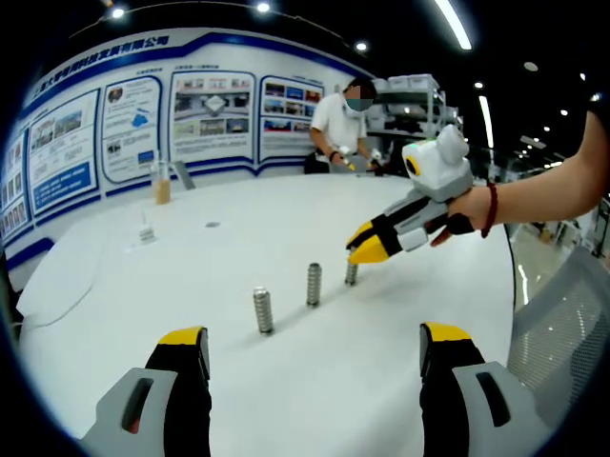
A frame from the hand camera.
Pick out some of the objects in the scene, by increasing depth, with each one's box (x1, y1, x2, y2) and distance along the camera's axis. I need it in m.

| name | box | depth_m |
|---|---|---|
| metal spring | [254, 288, 274, 334] | 0.170 |
| metal spring | [307, 263, 322, 308] | 0.216 |
| metal spring | [345, 248, 358, 286] | 0.276 |
| white storage bin | [408, 74, 439, 91] | 1.618 |
| white storage bin | [388, 75, 411, 90] | 1.790 |
| white storage bin | [372, 78, 390, 91] | 2.005 |
| white storage bin | [368, 116, 386, 129] | 2.269 |
| white storage bin | [366, 105, 385, 118] | 2.320 |
| metal shelf rack | [369, 89, 463, 140] | 2.415 |

